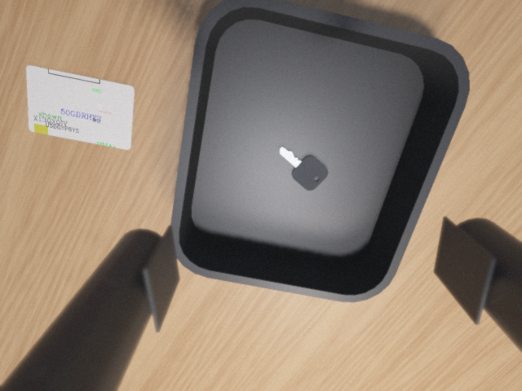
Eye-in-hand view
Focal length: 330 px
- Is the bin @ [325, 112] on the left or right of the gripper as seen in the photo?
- right
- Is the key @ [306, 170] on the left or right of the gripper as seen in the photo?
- right
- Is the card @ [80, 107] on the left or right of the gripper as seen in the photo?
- left
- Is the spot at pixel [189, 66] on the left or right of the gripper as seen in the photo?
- left
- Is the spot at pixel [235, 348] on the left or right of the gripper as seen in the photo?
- left
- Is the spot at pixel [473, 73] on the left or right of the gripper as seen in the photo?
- right
